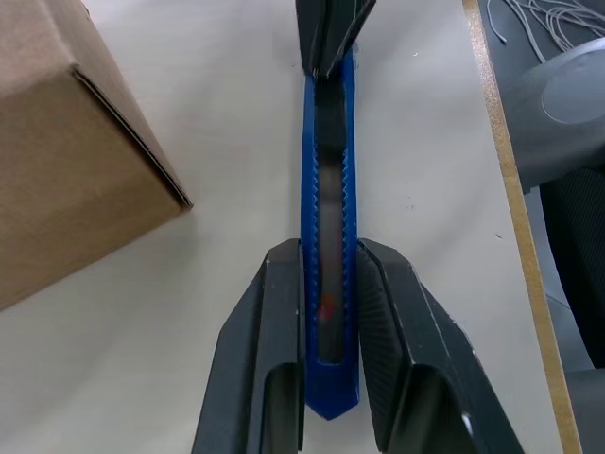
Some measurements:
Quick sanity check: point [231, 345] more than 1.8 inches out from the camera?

Yes

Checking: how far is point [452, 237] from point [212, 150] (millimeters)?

Approximately 79 millimeters

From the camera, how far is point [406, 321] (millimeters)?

Approximately 64 millimeters

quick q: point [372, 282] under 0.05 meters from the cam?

No

